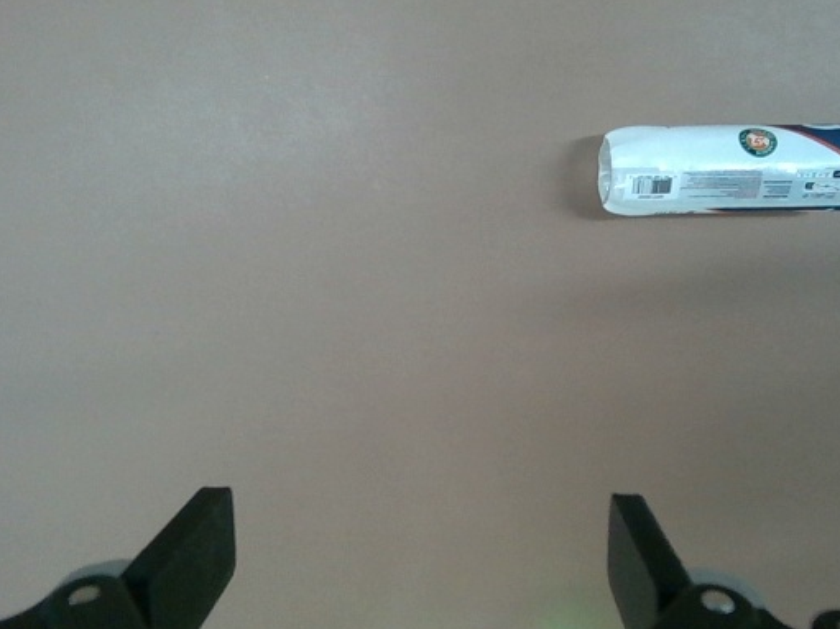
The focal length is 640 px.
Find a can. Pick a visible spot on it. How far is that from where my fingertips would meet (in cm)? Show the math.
Where the fingertips would meet: pixel (422, 530), depth ≈ 16.4 cm
Can: pixel (761, 166), depth ≈ 50.8 cm
Ahead = object depth - fingertip depth = 50.8 - 16.4 = 34.4 cm
Right of the fingertips ≈ 25.1 cm
Down from the fingertips ≈ -16.1 cm
Total distance = √(ahead² + right² + down²) = √(34.4² + 25.1² + (-16.1)²) = 45.5 cm
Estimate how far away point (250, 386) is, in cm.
63.9
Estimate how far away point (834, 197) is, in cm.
52.0
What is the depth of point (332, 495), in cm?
66.3
